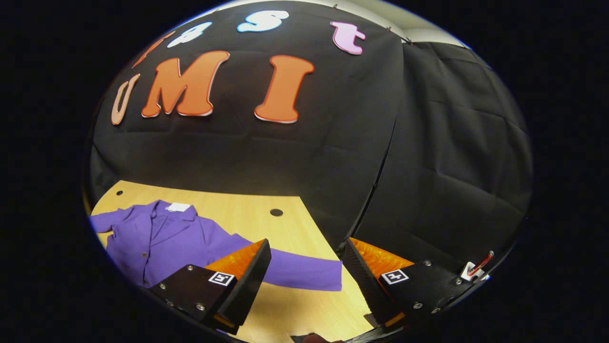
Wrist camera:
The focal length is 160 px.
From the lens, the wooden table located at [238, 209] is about 55.1 centimeters away.
